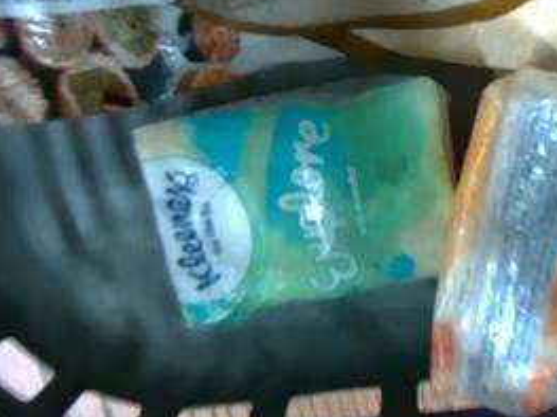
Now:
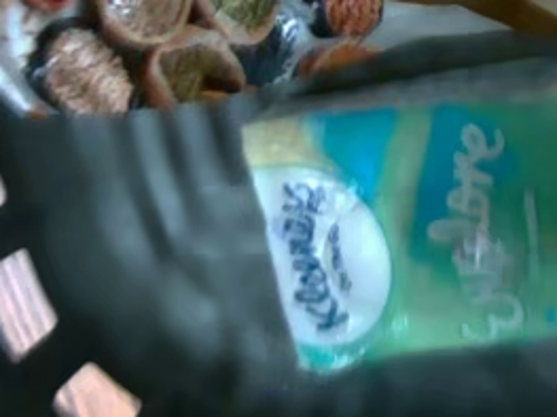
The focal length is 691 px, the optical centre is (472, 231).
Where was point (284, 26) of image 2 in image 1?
[164, 53]
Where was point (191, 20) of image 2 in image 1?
[92, 49]
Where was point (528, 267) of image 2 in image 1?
[357, 229]
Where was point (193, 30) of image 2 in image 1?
[94, 56]
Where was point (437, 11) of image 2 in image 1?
[282, 41]
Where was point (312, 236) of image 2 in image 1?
[189, 211]
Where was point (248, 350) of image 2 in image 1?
[148, 331]
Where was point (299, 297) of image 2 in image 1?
[181, 263]
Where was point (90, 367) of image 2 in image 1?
[10, 340]
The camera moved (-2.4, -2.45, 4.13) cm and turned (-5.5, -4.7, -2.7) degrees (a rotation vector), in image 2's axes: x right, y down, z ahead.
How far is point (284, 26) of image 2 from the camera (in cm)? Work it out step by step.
Match in image 1: (164, 53)
Lens distortion: small
Without the rotation = (164, 53) rotated by (5.5, 4.7, 2.7) degrees = (232, -26)
Shift in x = 232 - 284 = -52 px
Pixels from centre = 232 - 472 = -240 px
Depth = (focal length * move right - pixels from centre * move ahead) / shift = (691 * (-2.4) - (-240) * 4.13) / (-52) = (-1658.4 - (-991.2)) / (-52) = -667.2 / (-52) = 12.8 cm
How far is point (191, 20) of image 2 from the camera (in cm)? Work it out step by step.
Match in image 1: (92, 49)
Lens distortion: small
Without the rotation = (92, 49) rotated by (5.5, 4.7, 2.7) degrees = (163, -31)
Shift in y = -31 - 20 = -51 px
Pixels from centre = -31 - 231 = -262 px
Depth = (focal length * move down - pixels from centre * move ahead) / shift = (691 * (-2.45) - (-262) * 4.13) / (-51) = (-1692.95 - (-1082.06)) / (-51) = -610.89 / (-51) = 12.0 cm
